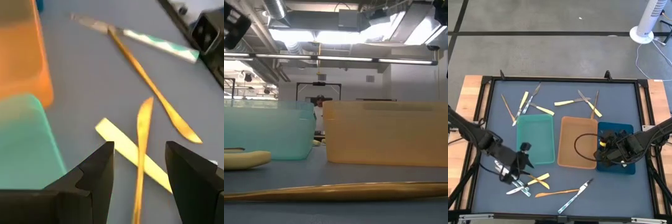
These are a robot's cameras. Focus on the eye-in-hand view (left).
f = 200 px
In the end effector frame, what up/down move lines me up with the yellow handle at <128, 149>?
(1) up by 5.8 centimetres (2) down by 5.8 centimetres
2
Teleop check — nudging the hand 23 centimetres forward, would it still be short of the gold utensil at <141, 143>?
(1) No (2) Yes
1
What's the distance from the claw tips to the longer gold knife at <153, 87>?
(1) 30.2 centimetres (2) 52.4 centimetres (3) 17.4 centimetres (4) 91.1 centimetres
3
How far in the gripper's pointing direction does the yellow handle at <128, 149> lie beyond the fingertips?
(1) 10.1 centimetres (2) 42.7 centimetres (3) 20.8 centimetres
1
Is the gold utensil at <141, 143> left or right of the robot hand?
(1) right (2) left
1
